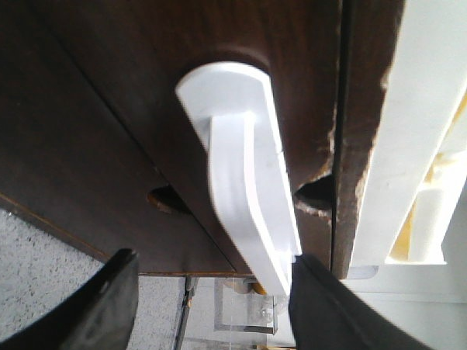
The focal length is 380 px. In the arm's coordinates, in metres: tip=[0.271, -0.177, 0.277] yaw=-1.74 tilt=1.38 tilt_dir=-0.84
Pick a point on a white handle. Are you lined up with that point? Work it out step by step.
White handle: pixel (242, 155)
Spot straight below the gripper: left of the image
Error right in the image: about -0.010 m (measured in the arm's xy plane; from this camera angle, the point appears right of the landing spot)
Error up in the image: about 0.036 m
Image right, in the arm's axes = (cos(yaw), sin(yaw)) = (cos(-1.74), sin(-1.74)) = (-0.168, -0.986)
Image up, in the arm's axes = (-sin(yaw), cos(yaw)) = (0.986, -0.168)
Move = error right * image right + error up * image up = -0.010 * (-0.168, -0.986) + 0.036 * (0.986, -0.168) = (0.037, 0.004) m
New position = tip + move = (0.271, -0.177) + (0.037, 0.004) = (0.308, -0.173) m
Distance to move = sqrt(0.037^2 + 0.004^2) = 0.037 m
Lined up (within 0.02 m)? 0.037 >= 0.02, so no
